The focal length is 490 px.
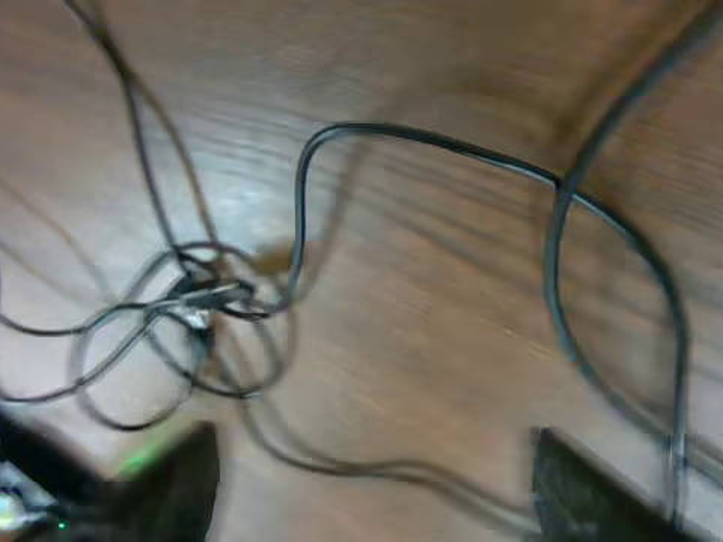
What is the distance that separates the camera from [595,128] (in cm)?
12.6

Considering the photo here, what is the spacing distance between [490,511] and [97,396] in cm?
27.2

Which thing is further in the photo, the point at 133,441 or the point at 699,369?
the point at 133,441

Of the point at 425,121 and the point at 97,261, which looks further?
the point at 97,261

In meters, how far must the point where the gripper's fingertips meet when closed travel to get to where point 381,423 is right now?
0.121

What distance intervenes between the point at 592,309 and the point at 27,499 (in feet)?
1.553

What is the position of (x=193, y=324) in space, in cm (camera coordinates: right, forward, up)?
(-8.4, 25.0, -2.7)

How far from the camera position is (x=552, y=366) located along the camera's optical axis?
0.161 m

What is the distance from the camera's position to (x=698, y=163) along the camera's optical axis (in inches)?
4.65

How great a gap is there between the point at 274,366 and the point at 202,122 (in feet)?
0.368

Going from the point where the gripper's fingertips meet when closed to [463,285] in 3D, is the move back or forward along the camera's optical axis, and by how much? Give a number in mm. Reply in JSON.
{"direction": "forward", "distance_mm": 70}

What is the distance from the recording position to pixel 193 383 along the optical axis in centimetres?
27.3

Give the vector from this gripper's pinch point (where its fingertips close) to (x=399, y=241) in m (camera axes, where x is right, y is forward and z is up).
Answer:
(0.010, 0.076, 0.045)

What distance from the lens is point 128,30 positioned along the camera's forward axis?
19.4cm

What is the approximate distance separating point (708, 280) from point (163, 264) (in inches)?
8.76

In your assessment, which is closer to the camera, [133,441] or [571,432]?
[571,432]

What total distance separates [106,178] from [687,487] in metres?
0.269

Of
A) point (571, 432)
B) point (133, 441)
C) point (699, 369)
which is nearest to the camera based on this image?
point (699, 369)

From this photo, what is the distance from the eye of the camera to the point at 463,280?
0.165m

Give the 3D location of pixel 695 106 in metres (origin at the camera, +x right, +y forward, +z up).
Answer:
(0.081, 0.114, 0.040)

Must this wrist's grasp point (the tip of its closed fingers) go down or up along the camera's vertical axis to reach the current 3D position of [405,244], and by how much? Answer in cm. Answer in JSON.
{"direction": "up", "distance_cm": 4.4}

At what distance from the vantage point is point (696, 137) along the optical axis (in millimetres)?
116

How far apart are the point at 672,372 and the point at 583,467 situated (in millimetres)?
91

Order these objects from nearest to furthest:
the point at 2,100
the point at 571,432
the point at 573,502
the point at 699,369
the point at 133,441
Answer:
the point at 573,502 < the point at 699,369 < the point at 571,432 < the point at 2,100 < the point at 133,441

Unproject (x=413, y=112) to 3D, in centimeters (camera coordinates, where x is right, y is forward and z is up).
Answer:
(1.6, 15.0, 4.9)

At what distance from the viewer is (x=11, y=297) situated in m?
0.343

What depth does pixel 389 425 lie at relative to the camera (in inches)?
8.28
